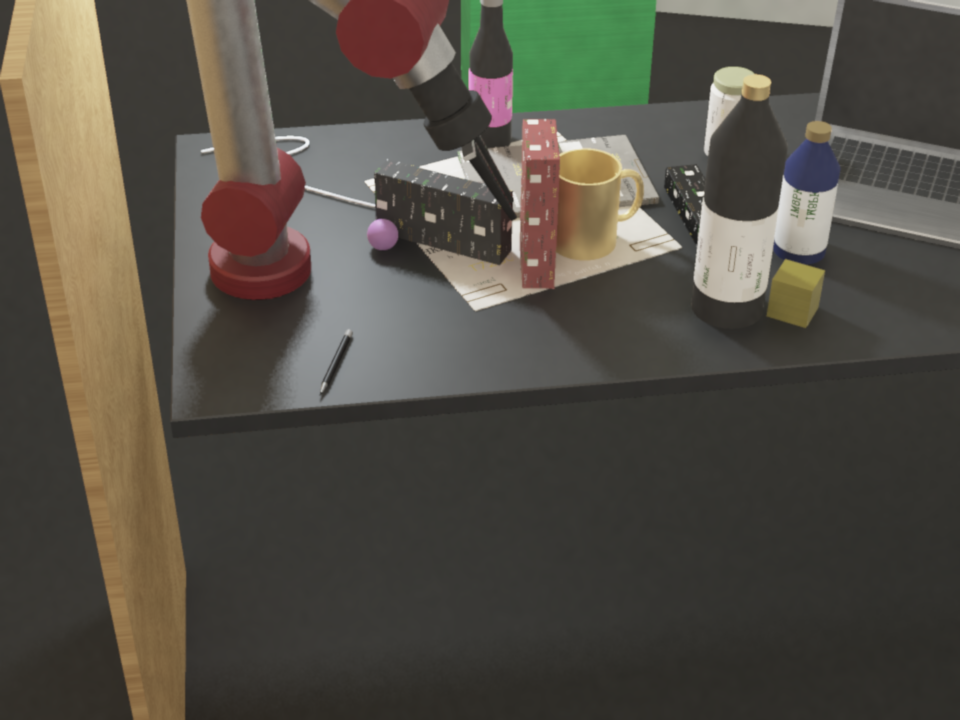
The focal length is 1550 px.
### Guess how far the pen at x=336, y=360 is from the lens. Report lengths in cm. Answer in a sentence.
Along the camera's viewing axis, the pen at x=336, y=360 is 180 cm out.

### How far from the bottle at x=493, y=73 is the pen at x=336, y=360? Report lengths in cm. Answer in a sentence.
The straight-line distance between the pen at x=336, y=360 and the bottle at x=493, y=73 is 53 cm.

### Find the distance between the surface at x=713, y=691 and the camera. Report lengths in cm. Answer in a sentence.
The camera is separated from the surface at x=713, y=691 by 257 cm.

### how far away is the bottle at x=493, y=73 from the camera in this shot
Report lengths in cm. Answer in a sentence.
From where the picture was taken, the bottle at x=493, y=73 is about 210 cm away.

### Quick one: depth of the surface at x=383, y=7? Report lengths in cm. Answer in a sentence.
Along the camera's viewing axis, the surface at x=383, y=7 is 162 cm out.

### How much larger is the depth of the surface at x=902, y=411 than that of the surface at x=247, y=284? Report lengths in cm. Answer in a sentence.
Subtracting the depth of the surface at x=247, y=284 from that of the surface at x=902, y=411 gives 125 cm.

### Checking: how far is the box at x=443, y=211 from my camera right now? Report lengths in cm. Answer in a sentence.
By my estimate, the box at x=443, y=211 is 195 cm from the camera.

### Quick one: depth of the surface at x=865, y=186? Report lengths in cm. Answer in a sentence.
The z-distance from the camera to the surface at x=865, y=186 is 210 cm.

